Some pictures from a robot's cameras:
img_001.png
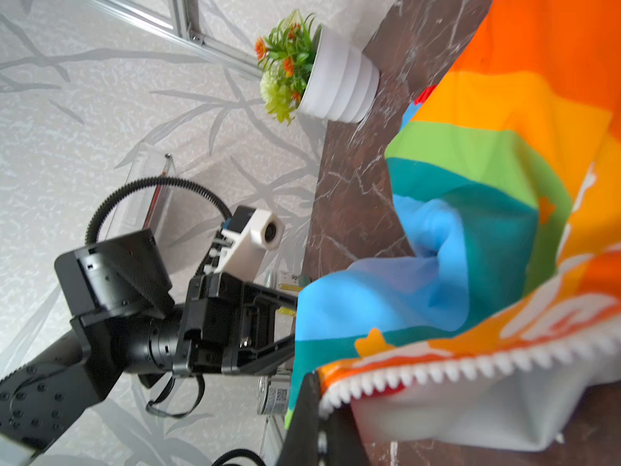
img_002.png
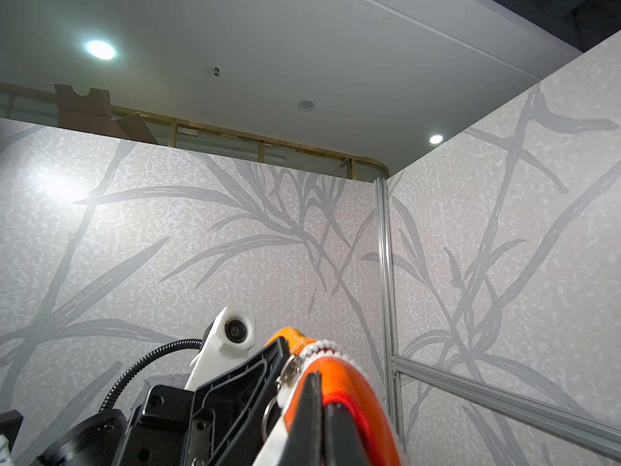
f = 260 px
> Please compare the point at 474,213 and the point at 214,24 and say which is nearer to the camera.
the point at 474,213
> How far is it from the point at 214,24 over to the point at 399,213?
1575 millimetres
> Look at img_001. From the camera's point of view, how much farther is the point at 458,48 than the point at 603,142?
156 millimetres
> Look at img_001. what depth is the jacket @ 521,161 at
153 millimetres
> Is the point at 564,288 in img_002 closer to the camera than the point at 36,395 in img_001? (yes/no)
no
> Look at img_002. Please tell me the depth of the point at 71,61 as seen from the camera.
1838 millimetres
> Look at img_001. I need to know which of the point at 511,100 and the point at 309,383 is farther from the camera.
the point at 511,100
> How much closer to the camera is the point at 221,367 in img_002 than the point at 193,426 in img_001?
378 millimetres
